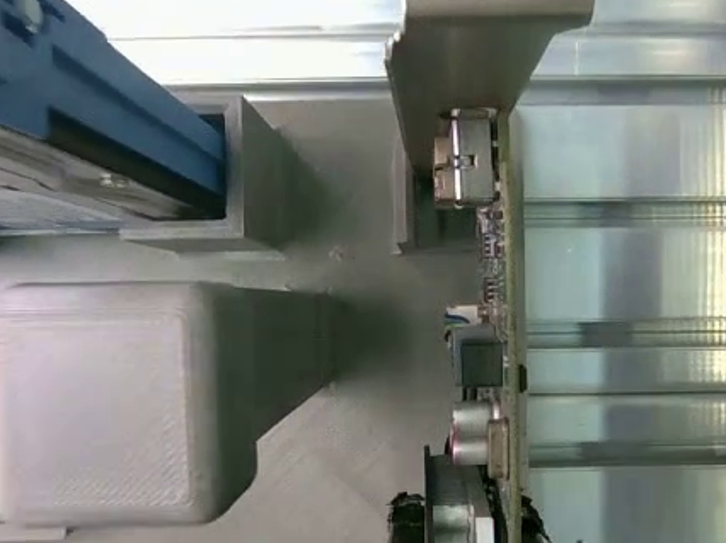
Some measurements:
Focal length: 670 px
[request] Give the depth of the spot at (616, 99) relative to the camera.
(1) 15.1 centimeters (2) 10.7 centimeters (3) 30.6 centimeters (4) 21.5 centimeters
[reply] 4
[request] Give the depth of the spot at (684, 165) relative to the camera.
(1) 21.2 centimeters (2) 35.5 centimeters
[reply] 1
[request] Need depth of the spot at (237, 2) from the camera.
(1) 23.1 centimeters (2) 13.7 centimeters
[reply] 1
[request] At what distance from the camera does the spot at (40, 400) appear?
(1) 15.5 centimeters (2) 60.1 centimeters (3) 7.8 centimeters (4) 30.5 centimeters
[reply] 3
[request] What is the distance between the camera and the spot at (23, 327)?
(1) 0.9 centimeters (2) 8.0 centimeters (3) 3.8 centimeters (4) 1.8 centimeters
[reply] 2
